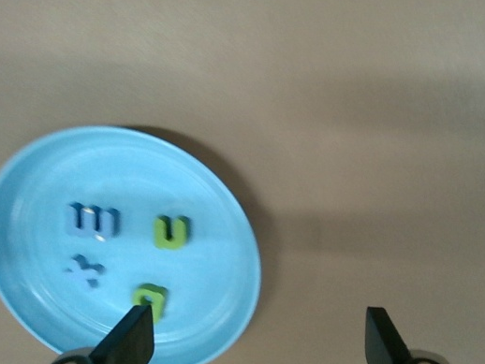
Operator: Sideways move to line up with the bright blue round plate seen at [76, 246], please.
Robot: 0.149 m to the left
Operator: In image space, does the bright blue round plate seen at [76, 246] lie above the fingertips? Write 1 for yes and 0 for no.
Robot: 1
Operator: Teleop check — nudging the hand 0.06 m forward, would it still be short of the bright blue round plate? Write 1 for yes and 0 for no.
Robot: 1
